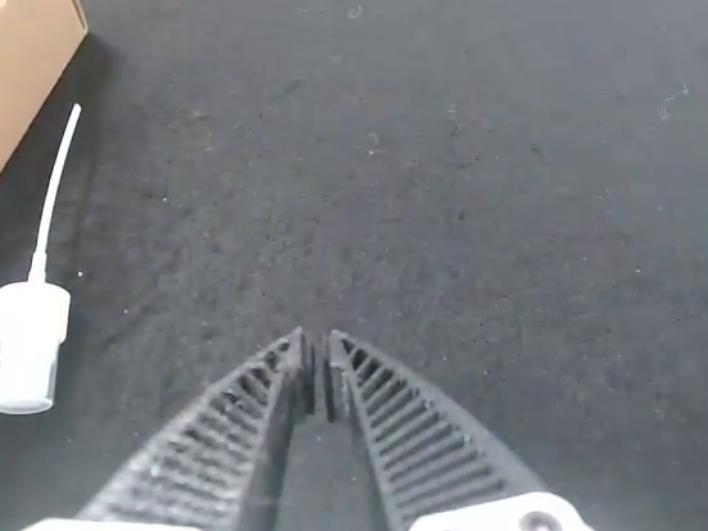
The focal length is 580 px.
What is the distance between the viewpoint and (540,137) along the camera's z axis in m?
0.272

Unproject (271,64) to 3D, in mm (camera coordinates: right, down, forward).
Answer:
(-42, -103, 297)

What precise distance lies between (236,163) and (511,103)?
0.136 metres

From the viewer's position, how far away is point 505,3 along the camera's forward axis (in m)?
0.325

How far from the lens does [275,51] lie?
302mm

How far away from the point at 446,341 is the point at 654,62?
199mm

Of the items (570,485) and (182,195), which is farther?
(182,195)

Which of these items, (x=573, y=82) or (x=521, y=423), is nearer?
(x=521, y=423)

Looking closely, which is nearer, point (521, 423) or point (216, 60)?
point (521, 423)

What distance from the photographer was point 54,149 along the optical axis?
266 millimetres

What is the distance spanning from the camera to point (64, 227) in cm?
24.4

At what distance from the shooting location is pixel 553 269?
23.5 centimetres

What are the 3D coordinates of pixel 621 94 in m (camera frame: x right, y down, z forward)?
(0.133, -0.085, 0.288)

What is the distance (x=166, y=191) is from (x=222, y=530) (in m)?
0.194

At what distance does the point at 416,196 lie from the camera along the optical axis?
0.253 m

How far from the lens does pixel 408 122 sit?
27.6 centimetres

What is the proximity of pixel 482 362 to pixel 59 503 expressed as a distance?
0.150 meters

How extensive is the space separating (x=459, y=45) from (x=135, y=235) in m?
0.191

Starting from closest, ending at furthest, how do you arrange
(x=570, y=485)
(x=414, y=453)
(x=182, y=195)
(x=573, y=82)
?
1. (x=414, y=453)
2. (x=570, y=485)
3. (x=182, y=195)
4. (x=573, y=82)

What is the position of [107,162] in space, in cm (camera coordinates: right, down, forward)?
(-11.1, -4.7, 26.2)

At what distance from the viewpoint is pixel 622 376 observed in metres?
0.212

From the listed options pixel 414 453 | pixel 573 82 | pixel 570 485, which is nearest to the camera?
pixel 414 453

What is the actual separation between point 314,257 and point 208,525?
0.157m
